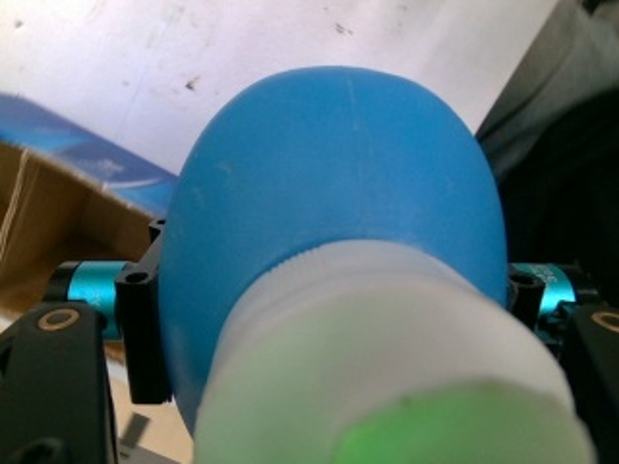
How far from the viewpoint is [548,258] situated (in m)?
0.483

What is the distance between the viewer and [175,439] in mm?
463

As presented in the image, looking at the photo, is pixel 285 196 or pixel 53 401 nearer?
pixel 53 401

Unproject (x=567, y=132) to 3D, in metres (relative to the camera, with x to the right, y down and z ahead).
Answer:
(0.289, -0.112, 0.497)

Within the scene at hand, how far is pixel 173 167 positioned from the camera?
0.387 meters

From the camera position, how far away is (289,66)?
38.1cm

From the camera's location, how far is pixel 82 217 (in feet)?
1.239

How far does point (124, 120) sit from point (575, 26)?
483mm

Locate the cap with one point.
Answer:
[385, 356]

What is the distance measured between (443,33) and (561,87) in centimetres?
19.7

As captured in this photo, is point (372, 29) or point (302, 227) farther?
point (372, 29)

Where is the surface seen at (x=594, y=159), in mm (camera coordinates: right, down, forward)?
(301, -77, 472)

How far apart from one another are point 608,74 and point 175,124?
477mm

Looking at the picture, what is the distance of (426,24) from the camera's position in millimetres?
389

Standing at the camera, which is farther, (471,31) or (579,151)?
(579,151)

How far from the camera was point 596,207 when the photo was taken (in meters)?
0.463

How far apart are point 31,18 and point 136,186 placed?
0.702 feet

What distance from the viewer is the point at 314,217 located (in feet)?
0.268
